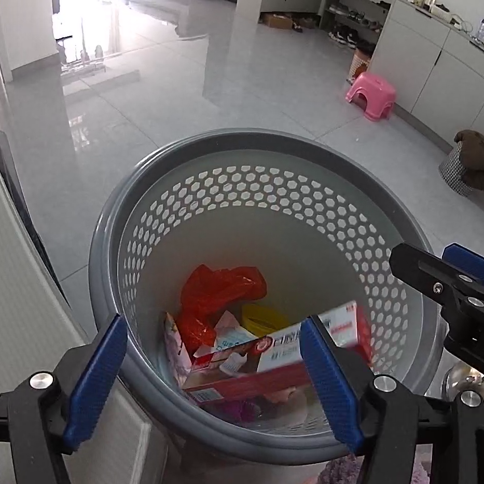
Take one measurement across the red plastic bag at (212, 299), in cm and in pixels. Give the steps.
Real size ≈ 11.2 cm
Edges: (179, 331), (247, 266)
Size in pixels = √((247 - 179)² + (331 - 266)²) = 94 px
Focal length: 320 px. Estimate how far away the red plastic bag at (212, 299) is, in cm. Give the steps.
Depth = focal length · real size / size in pixels = 320 · 11.2 / 94 = 38.1 cm
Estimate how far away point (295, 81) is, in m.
1.969
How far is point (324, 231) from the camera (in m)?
0.317
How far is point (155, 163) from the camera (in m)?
0.225
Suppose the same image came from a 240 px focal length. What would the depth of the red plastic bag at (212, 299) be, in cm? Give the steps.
Depth = focal length · real size / size in pixels = 240 · 11.2 / 94 = 28.6 cm
